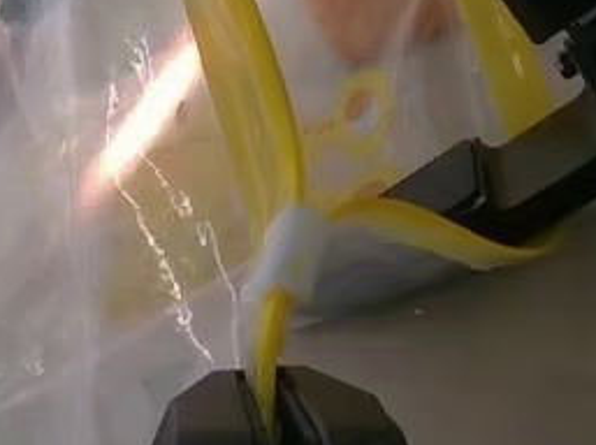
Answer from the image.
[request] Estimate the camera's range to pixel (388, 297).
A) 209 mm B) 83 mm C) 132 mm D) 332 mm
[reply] A) 209 mm
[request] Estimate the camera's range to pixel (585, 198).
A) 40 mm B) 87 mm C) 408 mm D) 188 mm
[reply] D) 188 mm
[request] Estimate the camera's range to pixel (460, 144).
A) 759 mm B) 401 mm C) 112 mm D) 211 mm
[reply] D) 211 mm
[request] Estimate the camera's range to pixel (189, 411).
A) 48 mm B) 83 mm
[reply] B) 83 mm
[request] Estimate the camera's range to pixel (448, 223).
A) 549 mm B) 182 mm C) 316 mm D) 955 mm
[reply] B) 182 mm
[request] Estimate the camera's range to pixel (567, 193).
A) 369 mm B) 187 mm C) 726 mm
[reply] B) 187 mm
